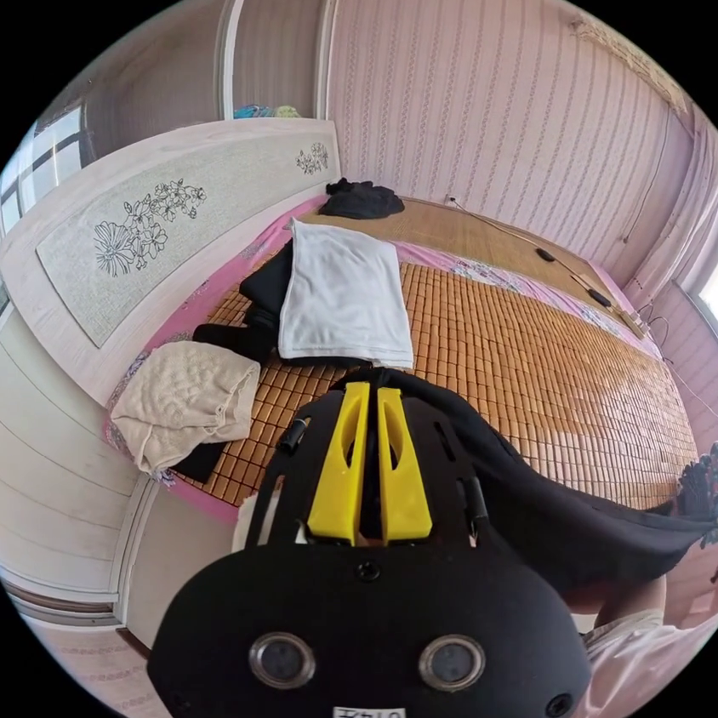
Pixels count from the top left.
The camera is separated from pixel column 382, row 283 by 439 millimeters.
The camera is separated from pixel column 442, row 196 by 1413 millimeters.
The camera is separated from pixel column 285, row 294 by 386 millimeters.
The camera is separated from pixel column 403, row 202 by 1368 millimeters.
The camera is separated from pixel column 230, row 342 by 462 millimeters.
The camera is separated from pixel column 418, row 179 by 1384 millimeters.
